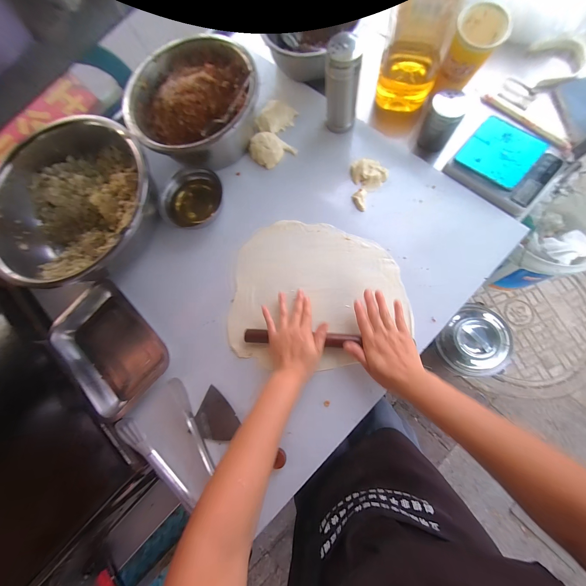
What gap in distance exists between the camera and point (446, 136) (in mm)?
501

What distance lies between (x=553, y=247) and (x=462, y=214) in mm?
479

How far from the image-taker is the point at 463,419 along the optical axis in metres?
0.318

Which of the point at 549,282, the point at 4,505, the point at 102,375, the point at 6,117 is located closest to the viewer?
the point at 6,117

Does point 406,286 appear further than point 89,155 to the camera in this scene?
No

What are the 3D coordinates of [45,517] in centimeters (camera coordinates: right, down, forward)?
(-67.0, 60.8, 67.0)

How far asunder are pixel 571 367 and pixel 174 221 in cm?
174.2

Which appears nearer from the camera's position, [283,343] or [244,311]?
[283,343]

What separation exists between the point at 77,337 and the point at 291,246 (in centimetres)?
49.6

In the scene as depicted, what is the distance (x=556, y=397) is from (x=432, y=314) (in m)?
1.247

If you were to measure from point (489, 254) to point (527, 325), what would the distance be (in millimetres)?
1125

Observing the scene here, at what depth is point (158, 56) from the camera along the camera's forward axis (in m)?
0.511

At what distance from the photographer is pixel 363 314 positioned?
43.0cm

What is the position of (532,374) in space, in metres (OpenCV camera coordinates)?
(1.120, 0.380, 1.155)

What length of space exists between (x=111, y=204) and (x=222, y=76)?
14.05 inches

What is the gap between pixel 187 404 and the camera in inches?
18.81

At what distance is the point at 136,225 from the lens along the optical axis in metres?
0.453

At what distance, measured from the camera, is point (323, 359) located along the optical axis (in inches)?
18.03

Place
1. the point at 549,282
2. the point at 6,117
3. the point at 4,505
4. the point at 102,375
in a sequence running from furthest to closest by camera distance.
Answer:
the point at 549,282 > the point at 4,505 > the point at 102,375 > the point at 6,117

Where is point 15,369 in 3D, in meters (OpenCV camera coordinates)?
(-0.717, 0.197, 0.639)

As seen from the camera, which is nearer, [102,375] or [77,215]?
[102,375]

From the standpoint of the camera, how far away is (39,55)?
0.313 metres

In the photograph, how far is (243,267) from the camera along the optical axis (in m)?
0.511
